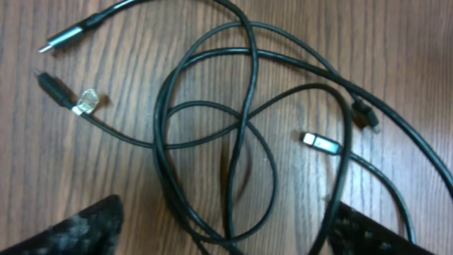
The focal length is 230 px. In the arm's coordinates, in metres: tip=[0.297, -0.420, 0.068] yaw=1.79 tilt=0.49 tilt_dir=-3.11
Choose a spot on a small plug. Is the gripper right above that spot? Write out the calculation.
Small plug: at (364, 116)
Going straight down, the gripper lands at: (215, 175)
Offset right in the image ≈ 0.109 m
Offset up in the image ≈ 0.044 m
Image right, in the arm's axes = (cos(yaw), sin(yaw)) = (cos(1.79), sin(1.79)) = (-0.217, 0.976)
Image up, in the arm's axes = (-sin(yaw), cos(yaw)) = (-0.976, -0.217)
Move = offset right · image right + offset up · image up = 0.109 · (-0.217, 0.976) + 0.044 · (-0.976, -0.217) = (-0.067, 0.097) m
Target = tip + move = (0.297, -0.420) + (-0.067, 0.097) = (0.230, -0.323) m
Distance to move = √((-0.067)² + 0.097²) = 0.118 m
Lined up (within 0.02 m)? 0.118 ≥ 0.02, so no
